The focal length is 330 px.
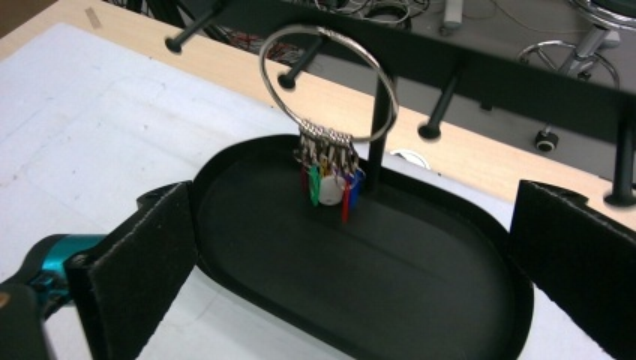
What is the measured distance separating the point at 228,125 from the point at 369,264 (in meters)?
0.220

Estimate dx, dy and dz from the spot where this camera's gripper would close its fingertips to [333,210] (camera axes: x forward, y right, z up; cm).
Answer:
(20.0, 0.7, -2.3)

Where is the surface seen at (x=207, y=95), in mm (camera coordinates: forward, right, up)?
(400, -135, 104)

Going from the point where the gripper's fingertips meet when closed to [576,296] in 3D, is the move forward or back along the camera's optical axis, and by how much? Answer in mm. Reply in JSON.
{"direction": "back", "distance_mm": 38}

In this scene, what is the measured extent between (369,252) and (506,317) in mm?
118

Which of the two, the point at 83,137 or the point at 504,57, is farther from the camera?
the point at 83,137

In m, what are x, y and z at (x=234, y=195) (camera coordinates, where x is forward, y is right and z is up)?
(0.327, -0.083, -0.016)

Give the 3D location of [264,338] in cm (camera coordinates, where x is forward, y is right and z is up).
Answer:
(26.3, -4.3, -12.8)

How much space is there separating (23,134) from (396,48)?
1.495 feet

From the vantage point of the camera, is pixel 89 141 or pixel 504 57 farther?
pixel 89 141

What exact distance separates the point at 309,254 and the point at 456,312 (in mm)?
130

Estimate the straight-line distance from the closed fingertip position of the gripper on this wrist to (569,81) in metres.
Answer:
0.101

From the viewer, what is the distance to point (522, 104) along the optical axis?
14.3cm

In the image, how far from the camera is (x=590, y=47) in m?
0.980

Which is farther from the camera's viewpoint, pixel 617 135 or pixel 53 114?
pixel 53 114

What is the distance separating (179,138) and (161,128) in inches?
1.20

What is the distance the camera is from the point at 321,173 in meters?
0.262

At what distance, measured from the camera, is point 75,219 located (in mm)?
325

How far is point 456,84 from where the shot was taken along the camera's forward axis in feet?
0.455

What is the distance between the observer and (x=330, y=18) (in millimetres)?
154

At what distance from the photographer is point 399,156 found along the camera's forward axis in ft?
1.125

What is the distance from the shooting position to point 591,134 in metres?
0.138

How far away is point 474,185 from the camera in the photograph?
34.3 centimetres

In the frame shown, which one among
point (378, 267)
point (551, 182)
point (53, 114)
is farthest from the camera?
point (53, 114)

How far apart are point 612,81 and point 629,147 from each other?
54.68 inches

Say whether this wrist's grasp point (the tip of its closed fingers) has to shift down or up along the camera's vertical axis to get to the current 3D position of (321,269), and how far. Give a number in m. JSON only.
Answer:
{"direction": "down", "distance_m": 0.072}

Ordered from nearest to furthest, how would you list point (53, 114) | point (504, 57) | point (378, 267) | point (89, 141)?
point (504, 57) < point (378, 267) < point (89, 141) < point (53, 114)
